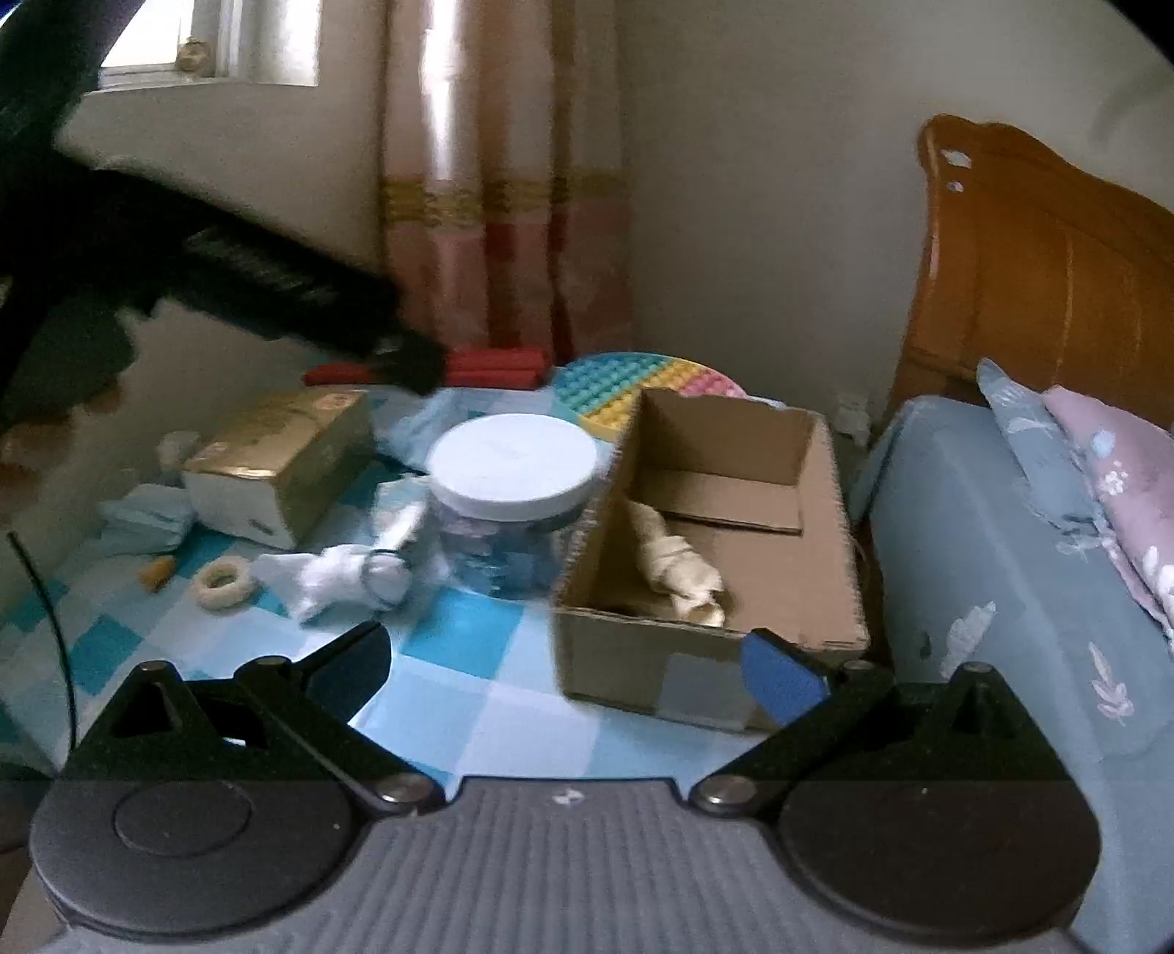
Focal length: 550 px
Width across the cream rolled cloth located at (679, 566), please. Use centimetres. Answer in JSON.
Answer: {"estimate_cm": 3.4}
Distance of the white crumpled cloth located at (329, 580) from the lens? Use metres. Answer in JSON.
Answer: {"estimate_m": 0.272}
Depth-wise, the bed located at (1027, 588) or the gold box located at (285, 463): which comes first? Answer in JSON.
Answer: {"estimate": "gold box"}
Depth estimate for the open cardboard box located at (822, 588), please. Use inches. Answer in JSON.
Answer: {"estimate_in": 10.7}
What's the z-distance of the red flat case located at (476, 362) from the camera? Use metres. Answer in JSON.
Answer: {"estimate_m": 0.551}
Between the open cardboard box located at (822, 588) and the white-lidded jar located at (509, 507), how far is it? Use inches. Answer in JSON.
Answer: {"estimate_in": 6.8}
